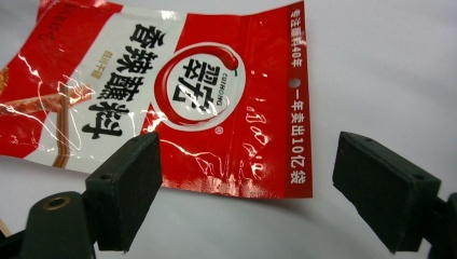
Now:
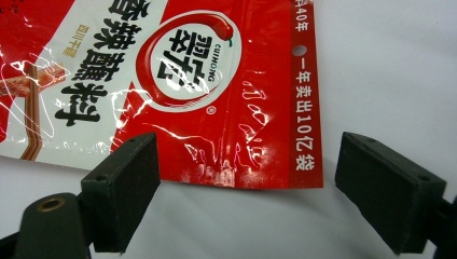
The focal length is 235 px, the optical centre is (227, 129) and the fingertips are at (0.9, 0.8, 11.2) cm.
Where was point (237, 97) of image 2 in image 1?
[242, 120]
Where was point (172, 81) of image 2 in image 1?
[186, 104]
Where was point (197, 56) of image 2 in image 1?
[207, 83]
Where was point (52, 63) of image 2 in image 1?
[80, 83]
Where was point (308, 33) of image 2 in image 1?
[302, 69]
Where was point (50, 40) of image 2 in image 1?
[79, 63]
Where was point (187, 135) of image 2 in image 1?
[198, 151]
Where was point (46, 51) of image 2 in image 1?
[76, 73]
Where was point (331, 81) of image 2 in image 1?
[320, 110]
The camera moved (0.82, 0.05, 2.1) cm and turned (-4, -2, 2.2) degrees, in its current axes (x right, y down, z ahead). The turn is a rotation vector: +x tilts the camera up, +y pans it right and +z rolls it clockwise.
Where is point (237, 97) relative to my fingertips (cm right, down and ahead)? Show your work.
Same point in image 1: (242, 120)
Lens distortion: small, but the point shifts too little to triangulate reliably
Depth by eye ≈ 12.5 cm
Right of the camera = (x - centre x) * depth / focal length = (237 - 227) * 12.5 / 235 = 0.5 cm
Down from the camera = (y - centre y) * depth / focal length = (97 - 129) * 12.5 / 235 = -1.7 cm
From the fingertips = (right, down, depth) - fingertips = (0.5, -1.7, 12.5) - (0.9, 0.8, 11.2) = (-0.4, -2.5, 1.3) cm
Between the fingers? no
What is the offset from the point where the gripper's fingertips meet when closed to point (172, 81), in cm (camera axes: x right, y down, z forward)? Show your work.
Same point in image 1: (186, 104)
Lens distortion: small
Without the rotation = (186, 104) rotated by (4, 2, -2.2) degrees = (193, 89)
Disparity in x = 193 - 172 = 21 px
Pixels from centre = 193 - 227 = -34 px
Depth = (focal length * move right - pixels from centre * move ahead) / disparity = (235 * 0.82 - (-34) * 2.1) / 21 = (192.7 - (-71.4)) / 21 = 264.1 / 21 = 12.6 cm
Right of the camera = (x - centre x) * depth / focal length = (172 - 227) * 12.6 / 235 = -2.9 cm
Down from the camera = (y - centre y) * depth / focal length = (81 - 129) * 12.6 / 235 = -2.6 cm
From the fingertips = (right, down, depth) - fingertips = (-2.9, -2.6, 12.6) - (0.9, 0.8, 11.2) = (-3.8, -3.4, 1.4) cm
Between the fingers? no
